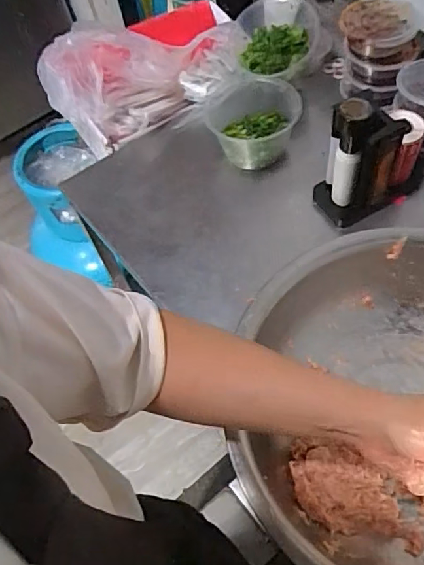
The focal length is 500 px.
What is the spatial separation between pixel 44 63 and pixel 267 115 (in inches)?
14.82

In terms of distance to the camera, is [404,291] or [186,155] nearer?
[404,291]

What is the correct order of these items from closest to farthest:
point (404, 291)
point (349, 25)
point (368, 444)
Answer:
point (368, 444) → point (404, 291) → point (349, 25)

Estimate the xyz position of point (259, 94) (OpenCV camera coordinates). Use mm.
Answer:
(75, -290, 775)

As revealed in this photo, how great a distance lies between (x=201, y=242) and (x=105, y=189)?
0.613 ft

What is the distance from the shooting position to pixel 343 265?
0.554 metres

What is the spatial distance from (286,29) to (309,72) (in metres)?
0.078

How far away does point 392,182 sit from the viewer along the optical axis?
2.237 feet

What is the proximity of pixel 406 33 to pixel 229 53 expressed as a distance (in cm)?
28.3

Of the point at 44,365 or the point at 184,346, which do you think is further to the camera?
the point at 184,346

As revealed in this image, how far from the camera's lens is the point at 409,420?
32.8cm

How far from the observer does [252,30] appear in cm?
82.1

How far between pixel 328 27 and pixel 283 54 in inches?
4.66

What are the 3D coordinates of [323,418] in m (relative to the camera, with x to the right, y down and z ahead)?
(0.081, 0.098, 0.353)

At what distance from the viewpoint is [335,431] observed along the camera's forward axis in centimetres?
35.6

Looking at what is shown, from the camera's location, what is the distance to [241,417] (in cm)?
36.8

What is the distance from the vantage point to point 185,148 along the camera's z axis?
0.831 metres

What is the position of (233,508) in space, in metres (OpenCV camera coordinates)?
(0.053, 0.554, 1.204)

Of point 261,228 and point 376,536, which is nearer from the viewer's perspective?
point 376,536

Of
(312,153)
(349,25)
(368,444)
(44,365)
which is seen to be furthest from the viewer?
(312,153)

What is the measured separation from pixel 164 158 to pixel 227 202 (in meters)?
0.137

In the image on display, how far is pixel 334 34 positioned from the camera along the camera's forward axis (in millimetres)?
838

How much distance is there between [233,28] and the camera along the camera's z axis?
832 millimetres
